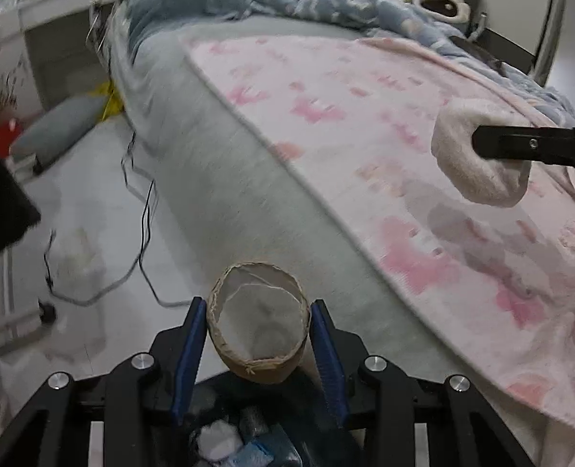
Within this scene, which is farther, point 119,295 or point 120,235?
point 120,235

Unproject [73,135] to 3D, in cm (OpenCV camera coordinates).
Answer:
(-84.3, -39.8, 90.5)

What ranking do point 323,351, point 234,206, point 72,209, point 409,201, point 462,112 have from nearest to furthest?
point 323,351
point 462,112
point 409,201
point 234,206
point 72,209

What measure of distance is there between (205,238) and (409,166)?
301 millimetres

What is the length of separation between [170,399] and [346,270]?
0.559ft

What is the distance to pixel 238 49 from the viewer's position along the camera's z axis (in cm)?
45.7

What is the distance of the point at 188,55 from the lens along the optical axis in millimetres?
424

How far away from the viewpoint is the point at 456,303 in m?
0.175

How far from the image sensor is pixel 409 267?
19.5 cm

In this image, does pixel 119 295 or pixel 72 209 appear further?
pixel 72 209

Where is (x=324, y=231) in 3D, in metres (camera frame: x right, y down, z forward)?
(0.030, -0.001, 0.232)

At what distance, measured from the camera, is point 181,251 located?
2.248 ft

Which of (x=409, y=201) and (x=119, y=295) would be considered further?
(x=119, y=295)

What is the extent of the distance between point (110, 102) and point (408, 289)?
1.368 meters

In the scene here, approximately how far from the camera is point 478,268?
0.624 feet

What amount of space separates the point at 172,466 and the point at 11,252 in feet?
2.487

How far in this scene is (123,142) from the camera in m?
0.948

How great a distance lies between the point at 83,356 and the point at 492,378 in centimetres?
67.2

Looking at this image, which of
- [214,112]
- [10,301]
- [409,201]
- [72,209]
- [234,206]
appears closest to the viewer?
[409,201]

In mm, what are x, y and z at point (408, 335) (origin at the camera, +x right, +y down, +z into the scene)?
(82, 68, 179)

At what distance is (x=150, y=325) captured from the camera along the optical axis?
55.4 cm

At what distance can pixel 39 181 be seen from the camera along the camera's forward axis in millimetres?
774

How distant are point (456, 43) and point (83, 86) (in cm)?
175.9
